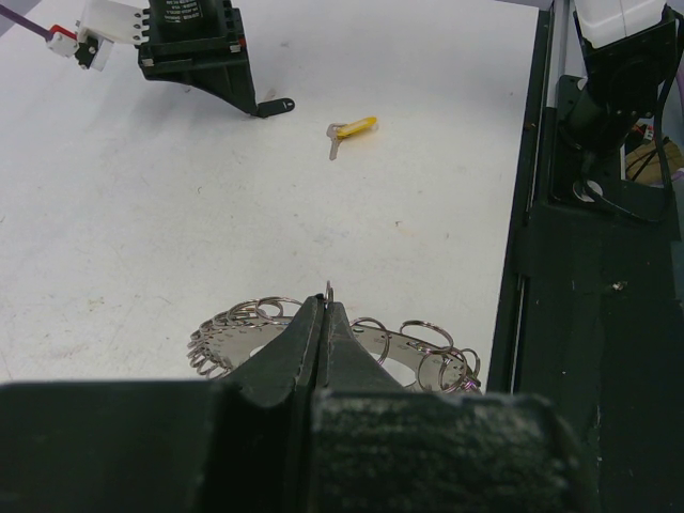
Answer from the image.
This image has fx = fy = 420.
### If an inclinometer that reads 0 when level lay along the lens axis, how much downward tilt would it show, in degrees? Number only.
61

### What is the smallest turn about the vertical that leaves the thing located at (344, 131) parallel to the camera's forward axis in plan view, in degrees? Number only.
67

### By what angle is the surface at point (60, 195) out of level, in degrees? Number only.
0

